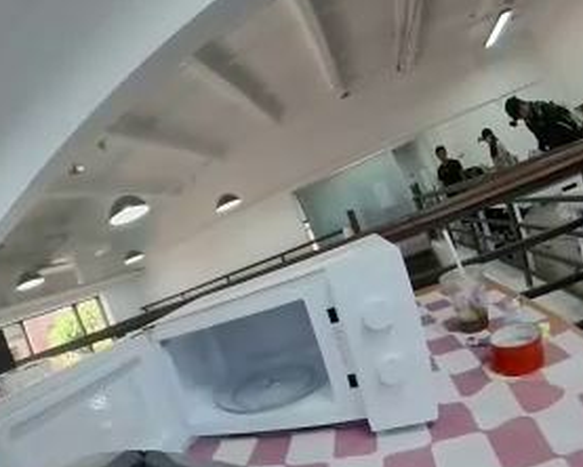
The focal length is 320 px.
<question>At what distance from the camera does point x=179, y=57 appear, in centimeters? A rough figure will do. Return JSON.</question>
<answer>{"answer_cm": 151}</answer>
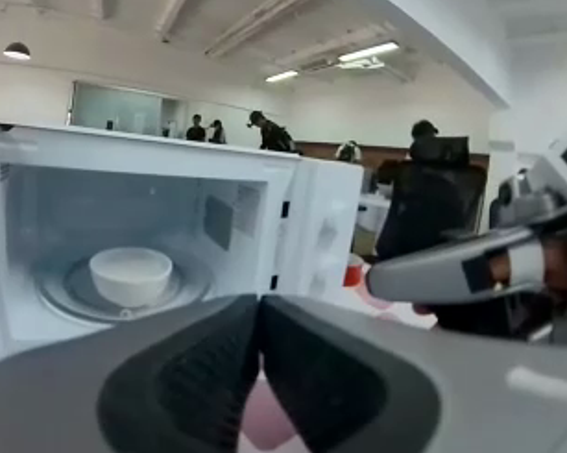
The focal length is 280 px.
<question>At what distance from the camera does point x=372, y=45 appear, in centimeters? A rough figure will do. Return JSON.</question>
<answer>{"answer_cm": 369}</answer>
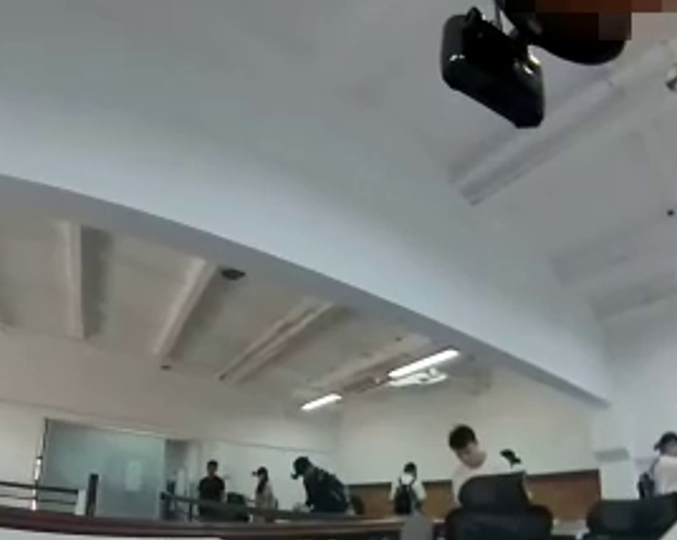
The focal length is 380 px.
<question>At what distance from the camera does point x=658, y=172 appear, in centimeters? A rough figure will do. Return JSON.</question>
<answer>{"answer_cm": 264}</answer>
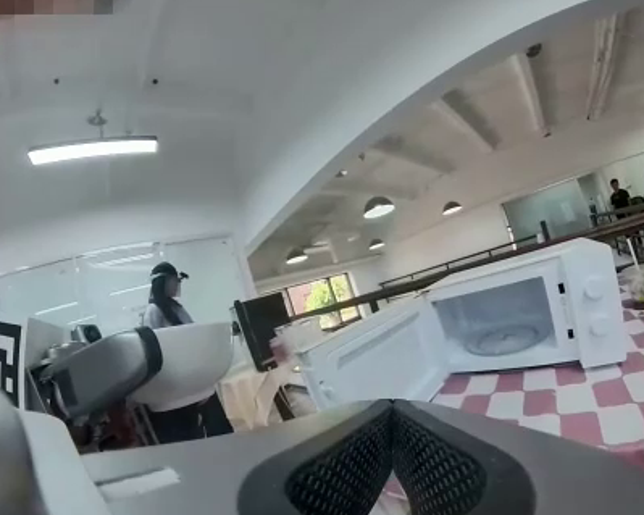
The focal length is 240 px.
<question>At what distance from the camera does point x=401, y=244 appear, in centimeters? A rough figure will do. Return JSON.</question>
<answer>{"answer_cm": 533}</answer>
